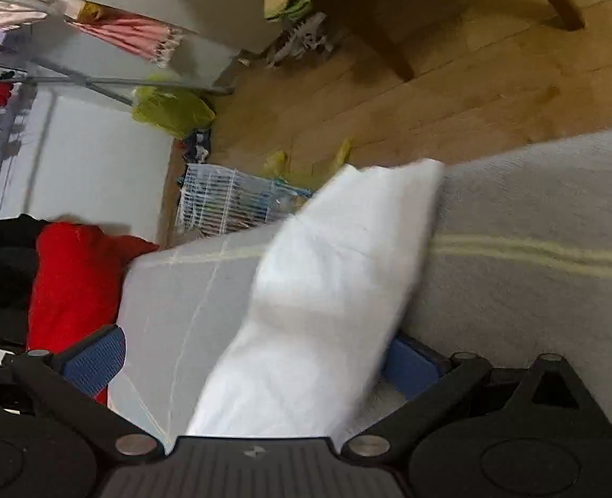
Distance of point (201, 339) from the lens?
(A) 493 millimeters
(B) 257 millimeters
(C) 946 millimeters
(D) 134 millimeters
(B) 257 millimeters
What's farther from the viewpoint: point (234, 256) or point (305, 79)?
(A) point (234, 256)
(B) point (305, 79)
(B) point (305, 79)
Please tell me the depth of point (216, 89) as seen from the camera.
(A) 1118 millimeters
(B) 1750 millimeters
(C) 714 millimeters
(B) 1750 millimeters
Guess how far point (466, 456) is from the lens.
(A) 25 millimeters
(B) 115 millimeters
(C) 247 millimeters
(D) 54 millimeters
(D) 54 millimeters
Distance of point (52, 311) from the lens?
(A) 499 millimeters
(B) 2084 millimeters
(C) 4260 millimeters
(D) 1019 millimeters
(A) 499 millimeters
What depth does the camera see point (418, 44) at?
(A) 416 millimeters
(B) 1545 millimeters
(C) 801 millimeters
(C) 801 millimeters
